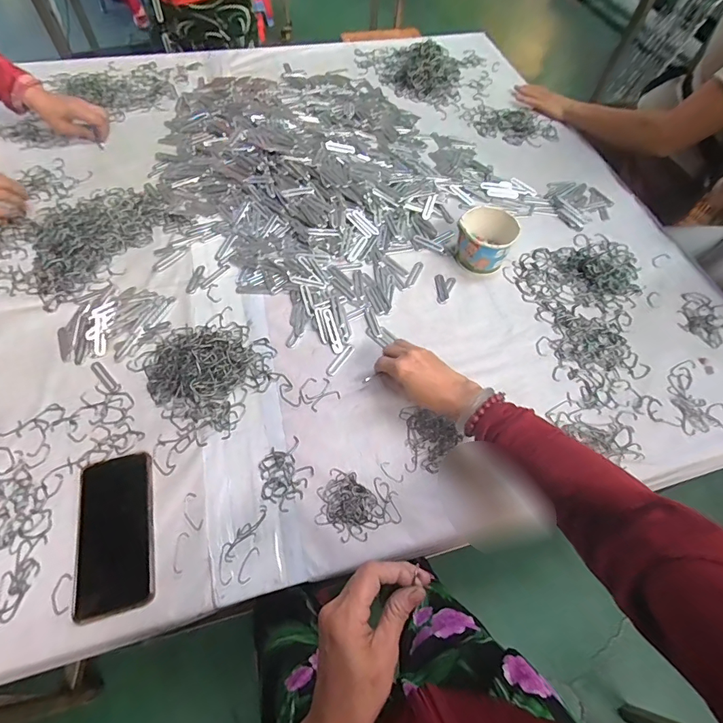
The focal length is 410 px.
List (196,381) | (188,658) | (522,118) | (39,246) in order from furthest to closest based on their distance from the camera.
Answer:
(188,658)
(522,118)
(39,246)
(196,381)

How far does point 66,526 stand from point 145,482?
3.56 inches

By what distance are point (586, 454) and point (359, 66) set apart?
1087mm

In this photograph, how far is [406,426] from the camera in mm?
556

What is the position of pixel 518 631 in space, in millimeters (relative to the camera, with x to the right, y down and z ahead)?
(463, 794, 1212)

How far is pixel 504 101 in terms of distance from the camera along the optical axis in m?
0.98

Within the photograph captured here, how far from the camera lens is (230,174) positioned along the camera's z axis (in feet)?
2.53

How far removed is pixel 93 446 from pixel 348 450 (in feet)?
1.05

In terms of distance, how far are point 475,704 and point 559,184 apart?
2.839ft

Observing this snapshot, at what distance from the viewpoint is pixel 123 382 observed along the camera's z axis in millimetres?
566

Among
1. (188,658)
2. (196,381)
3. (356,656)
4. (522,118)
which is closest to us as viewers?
(356,656)

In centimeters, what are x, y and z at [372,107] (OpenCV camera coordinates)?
(2.3, -56.2, 91.1)

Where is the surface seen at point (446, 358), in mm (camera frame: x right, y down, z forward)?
(126, -5, 614)

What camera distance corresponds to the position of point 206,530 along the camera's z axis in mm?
476

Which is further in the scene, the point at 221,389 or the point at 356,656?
the point at 221,389

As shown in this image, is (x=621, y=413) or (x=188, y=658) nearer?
(x=621, y=413)

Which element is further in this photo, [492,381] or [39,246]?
[39,246]

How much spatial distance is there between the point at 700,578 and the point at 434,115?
0.97 metres

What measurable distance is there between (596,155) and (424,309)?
1.872 ft

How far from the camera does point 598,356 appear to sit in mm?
627

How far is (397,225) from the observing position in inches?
29.11

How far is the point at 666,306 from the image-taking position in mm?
689

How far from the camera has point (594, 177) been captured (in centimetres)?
83.3
